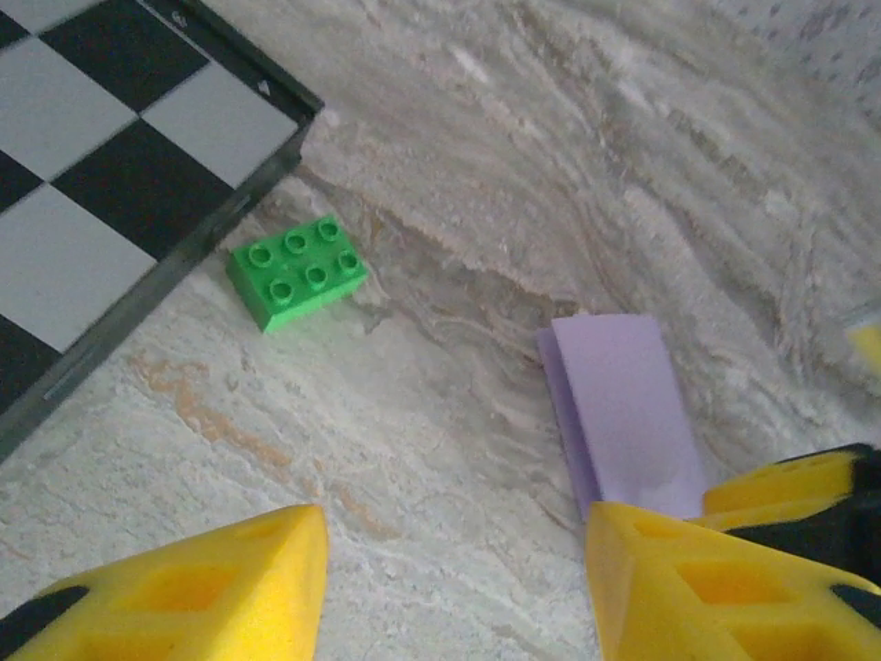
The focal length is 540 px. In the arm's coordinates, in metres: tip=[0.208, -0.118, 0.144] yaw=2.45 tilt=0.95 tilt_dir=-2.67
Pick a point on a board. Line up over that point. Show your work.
Board: at (83, 181)
Spot straight below the gripper: (283, 545)
Offset right in the image ≈ -0.087 m
Offset up in the image ≈ 0.106 m
Image right, in the arm's axes = (cos(yaw), sin(yaw)) = (cos(2.45), sin(2.45)) = (-0.770, 0.638)
Image up, in the arm's axes = (-sin(yaw), cos(yaw)) = (-0.638, -0.770)
Move = offset right * image right + offset up * image up = -0.087 * (-0.770, 0.638) + 0.106 * (-0.638, -0.770) = (-0.001, -0.137) m
New position = tip + move = (0.208, -0.118) + (-0.001, -0.137) = (0.207, -0.255) m
Distance to move = sqrt((-0.001)^2 + (-0.137)^2) = 0.137 m
Already lined up (within 0.02 m)? 0.137 >= 0.02, so no
